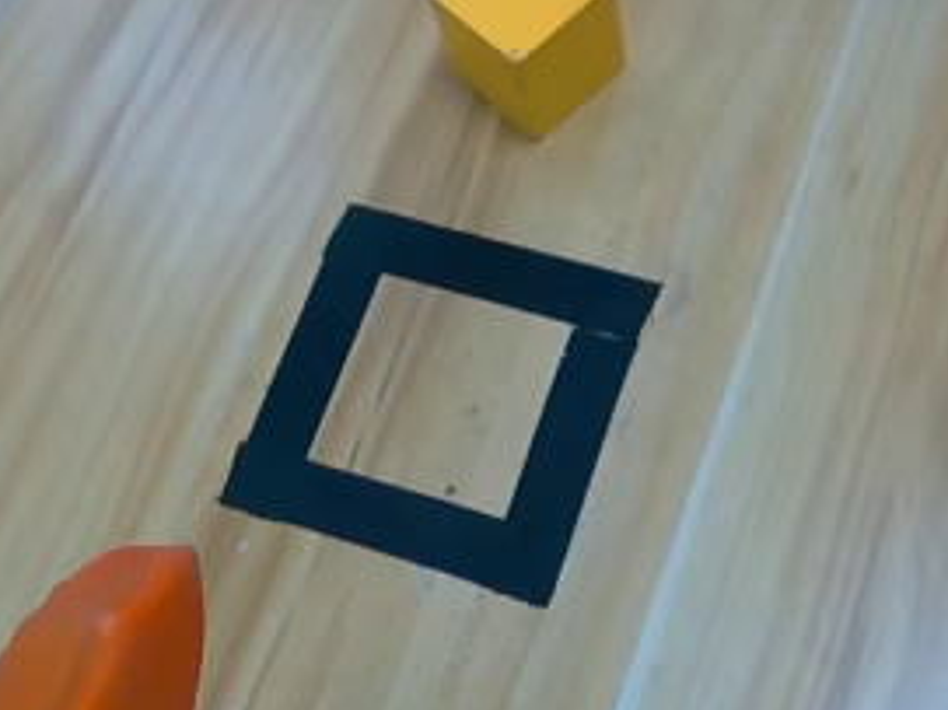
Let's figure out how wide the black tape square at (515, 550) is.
0.101 m
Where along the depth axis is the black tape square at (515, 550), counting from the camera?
0.385 m
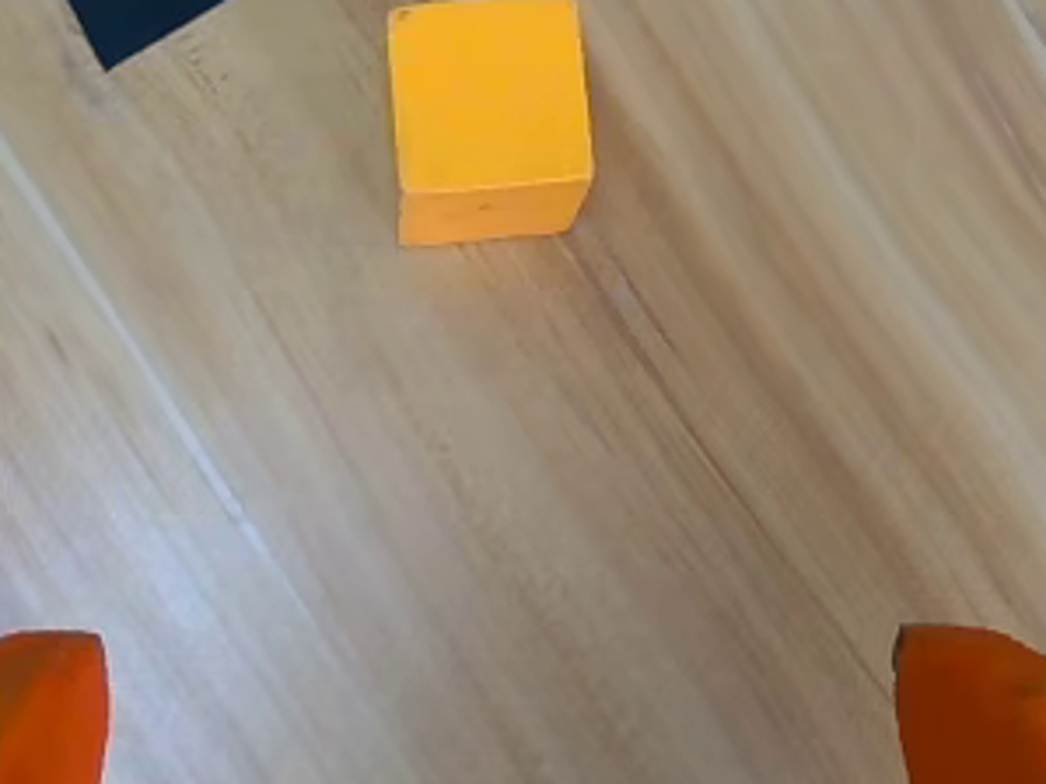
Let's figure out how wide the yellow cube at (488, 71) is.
0.039 m
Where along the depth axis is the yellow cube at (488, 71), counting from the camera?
0.274 m
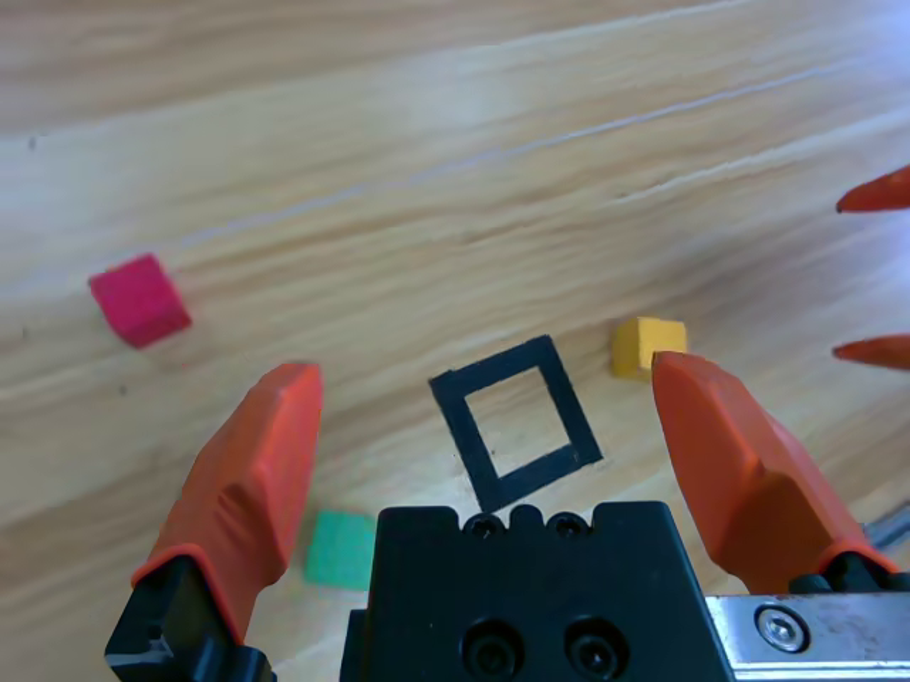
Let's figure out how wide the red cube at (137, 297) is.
0.041 m
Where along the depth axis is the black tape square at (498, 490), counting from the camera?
0.396 m
